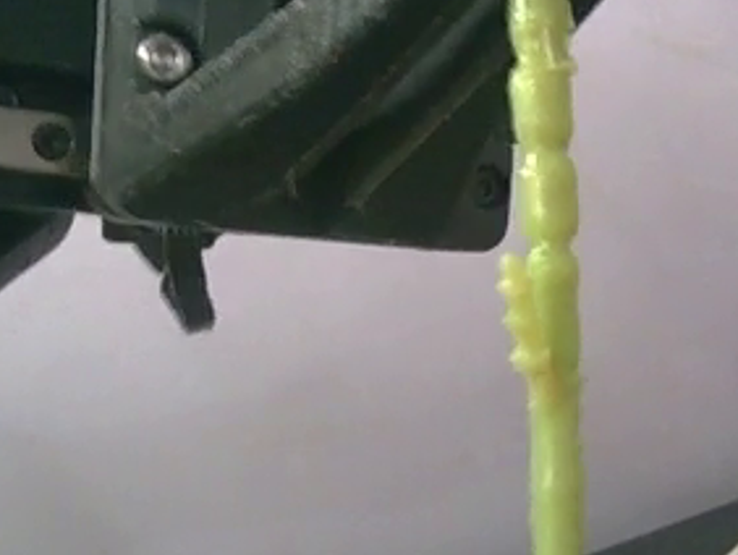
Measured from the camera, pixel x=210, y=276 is 644 millimeters away.
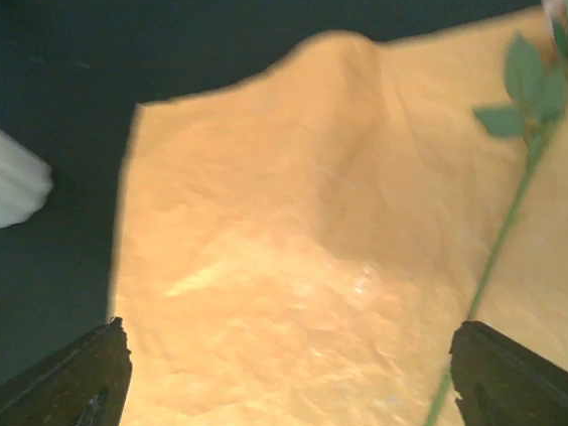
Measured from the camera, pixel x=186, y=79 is 421 millimeters away.
